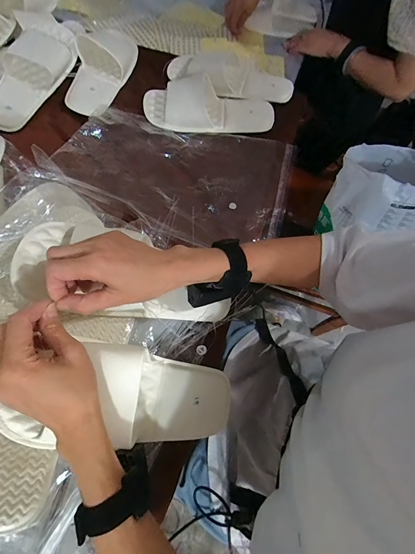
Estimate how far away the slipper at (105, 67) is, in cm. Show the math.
Edge pixels: (107, 30), (90, 116)
Actual span across the view ≈ 17.8 cm
Span in the image = √((107 - 90)² + (116 - 30)²) = 88 px
Focal length ≈ 290 px
Depth = focal length × actual span / span in the image = 290 × 17.8 / 88 = 58.7 cm
